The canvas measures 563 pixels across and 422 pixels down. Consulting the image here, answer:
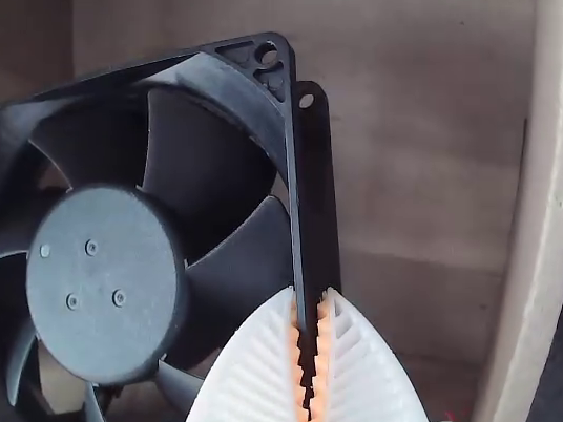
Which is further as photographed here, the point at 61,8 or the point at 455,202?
the point at 61,8

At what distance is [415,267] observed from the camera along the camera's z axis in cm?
17.7

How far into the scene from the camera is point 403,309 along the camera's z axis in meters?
0.183

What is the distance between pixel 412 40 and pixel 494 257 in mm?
70

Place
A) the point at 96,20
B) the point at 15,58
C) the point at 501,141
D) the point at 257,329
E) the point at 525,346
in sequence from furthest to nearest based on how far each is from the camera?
the point at 96,20
the point at 15,58
the point at 501,141
the point at 257,329
the point at 525,346

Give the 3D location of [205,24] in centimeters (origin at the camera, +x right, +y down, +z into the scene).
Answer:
(-2.5, -6.1, 18.0)

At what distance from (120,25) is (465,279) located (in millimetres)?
147

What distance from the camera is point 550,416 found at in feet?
0.575

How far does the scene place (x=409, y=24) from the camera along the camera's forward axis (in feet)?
0.504

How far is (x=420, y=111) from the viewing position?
0.161 metres

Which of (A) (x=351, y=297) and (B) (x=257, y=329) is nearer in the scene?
(B) (x=257, y=329)

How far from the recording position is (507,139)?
0.503ft

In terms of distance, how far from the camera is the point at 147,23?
188 millimetres

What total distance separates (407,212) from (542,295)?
0.097 m

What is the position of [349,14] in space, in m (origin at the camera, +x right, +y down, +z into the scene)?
(0.019, -0.058, 0.160)

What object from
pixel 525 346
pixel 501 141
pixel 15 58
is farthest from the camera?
pixel 15 58

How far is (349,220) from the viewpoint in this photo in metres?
0.181

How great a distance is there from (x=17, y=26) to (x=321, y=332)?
0.143m

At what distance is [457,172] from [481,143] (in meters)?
0.012

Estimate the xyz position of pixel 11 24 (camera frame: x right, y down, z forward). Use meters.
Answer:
(-0.094, -0.064, 0.168)

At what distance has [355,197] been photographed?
17.8 centimetres

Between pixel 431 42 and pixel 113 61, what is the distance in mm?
113
